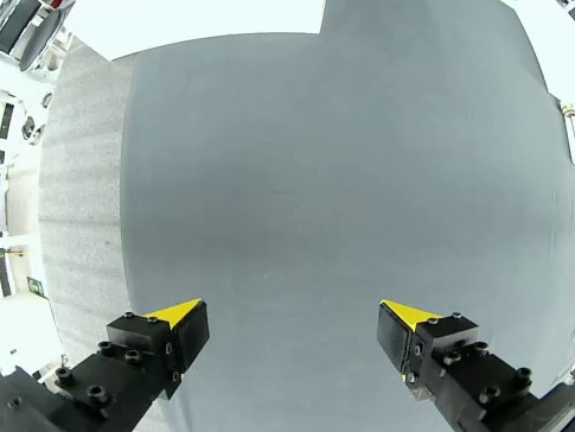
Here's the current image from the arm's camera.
How much distance lies between the point at (x=375, y=264) and the point at (x=193, y=264), point to point?
A. 55.2 cm
B. 36.4 cm
C. 15.8 cm
D. 24.0 cm
D. 24.0 cm

Which is farther out, the point at (x=445, y=335) or the point at (x=370, y=261)?
A. the point at (x=370, y=261)
B. the point at (x=445, y=335)
A. the point at (x=370, y=261)

The point at (x=370, y=261) from the point at (x=457, y=44), distance?
A. 61.4 cm
B. 29.2 cm
C. 42.3 cm
D. 20.1 cm
C. 42.3 cm

What depth would a depth sensor at the camera report for the point at (x=375, y=264)?
A. 66.4 cm
B. 31.0 cm
C. 142.5 cm
B. 31.0 cm

I need the actual distance from the point at (x=203, y=143) to the point at (x=334, y=90), not the on-screen one.
A. 37.2 cm
B. 19.0 cm
B. 19.0 cm

Quick one: depth of the point at (x=334, y=90)?
A. 43.0 cm
B. 30.6 cm
C. 60.5 cm
D. 85.1 cm
B. 30.6 cm

What's the depth of the point at (x=193, y=264) in this frame?
A. 53.6 cm
B. 18.7 cm
C. 31.7 cm
D. 90.6 cm
C. 31.7 cm

depth from camera for the point at (x=203, y=143)
A. 31.2 cm
B. 278.2 cm
C. 64.7 cm
D. 134.2 cm
A. 31.2 cm

